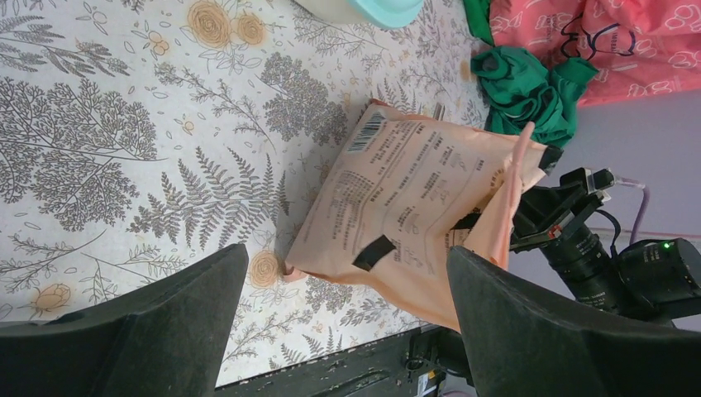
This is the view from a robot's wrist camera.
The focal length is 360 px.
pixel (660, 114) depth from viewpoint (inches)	28
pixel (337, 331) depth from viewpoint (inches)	18
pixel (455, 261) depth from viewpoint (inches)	5
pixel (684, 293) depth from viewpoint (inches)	13
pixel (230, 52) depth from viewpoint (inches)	13
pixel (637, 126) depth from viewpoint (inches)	29
